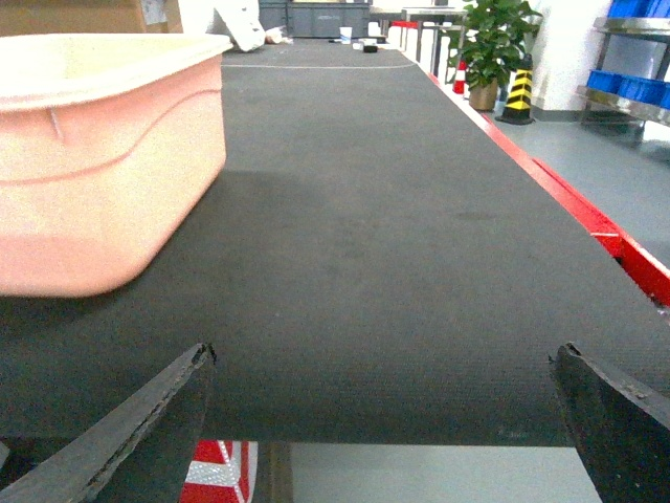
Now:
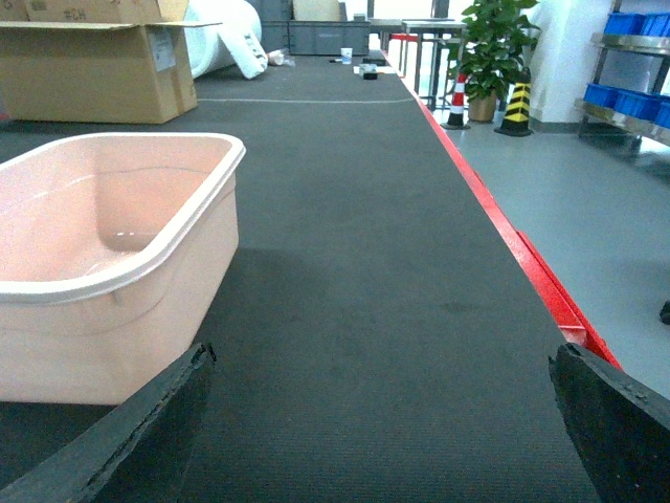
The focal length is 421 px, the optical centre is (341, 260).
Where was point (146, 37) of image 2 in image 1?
out of view
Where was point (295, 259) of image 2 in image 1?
[289, 179]
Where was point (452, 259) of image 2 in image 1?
[463, 180]
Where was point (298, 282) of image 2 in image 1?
[292, 197]
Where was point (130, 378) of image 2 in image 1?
[83, 254]
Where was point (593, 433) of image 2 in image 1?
on the gripper
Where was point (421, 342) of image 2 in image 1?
[432, 245]
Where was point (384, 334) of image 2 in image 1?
[390, 239]
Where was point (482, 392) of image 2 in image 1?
[506, 289]
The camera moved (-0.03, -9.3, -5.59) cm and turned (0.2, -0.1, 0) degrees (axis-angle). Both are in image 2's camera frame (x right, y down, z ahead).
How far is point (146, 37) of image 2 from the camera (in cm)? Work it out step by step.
Match in image 1: out of view, so can't triangulate
Estimated depth ≈ 106.9 cm
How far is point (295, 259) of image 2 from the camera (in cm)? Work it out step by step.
Match in image 1: (289, 179)
Lens distortion: small
Without the rotation = (289, 179) rotated by (-0.2, 0.1, 0) degrees = (290, 181)
Shift in y = 181 - 259 = -78 px
Pixels from centre = 181 - 260 = -79 px
Depth = (focal length × move down - pixels from centre × move ahead) / shift = (421 × (-9.3) - (-79) × (-5.59)) / (-78) = (-3915.3 - 441.61) / (-78) = -4356.91 / (-78) = 55.9 cm
